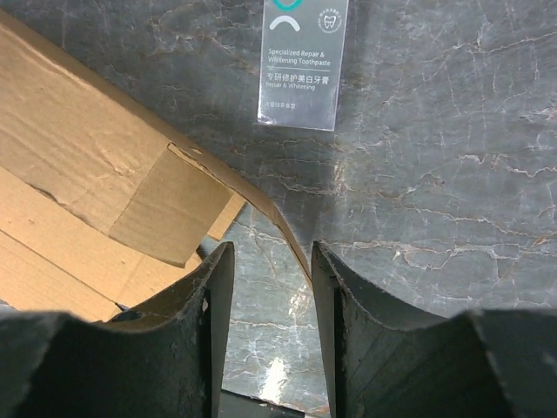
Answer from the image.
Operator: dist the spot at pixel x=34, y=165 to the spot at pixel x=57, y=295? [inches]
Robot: approximately 6.5 in
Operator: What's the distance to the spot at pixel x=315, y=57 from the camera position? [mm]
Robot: approximately 176 mm
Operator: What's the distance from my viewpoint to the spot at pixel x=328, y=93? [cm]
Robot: approximately 17.9 cm
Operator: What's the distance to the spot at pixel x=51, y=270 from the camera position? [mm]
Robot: approximately 259 mm
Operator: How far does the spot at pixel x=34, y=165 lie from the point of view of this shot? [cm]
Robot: approximately 14.1 cm
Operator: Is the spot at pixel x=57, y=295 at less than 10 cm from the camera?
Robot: no
